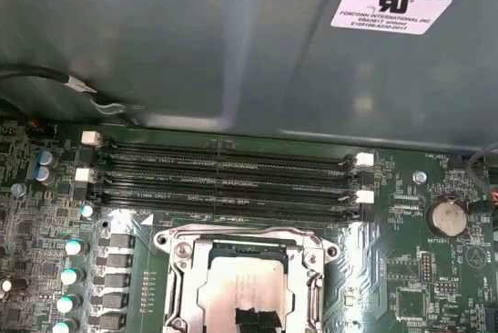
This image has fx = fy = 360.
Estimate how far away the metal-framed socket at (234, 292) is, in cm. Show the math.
Real size ≈ 8.4 cm
Endpoints: (166, 290), (323, 296)
Size in pixels = √((323 − 166)² + (296 − 290)²) = 157 px
Distance from the camera = focal length × real size ÷ size in pixels = 360 × 8.4 ÷ 157 = 19.3 cm
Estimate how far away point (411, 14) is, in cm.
10.6
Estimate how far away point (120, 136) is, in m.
0.21
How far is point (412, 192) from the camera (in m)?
0.21
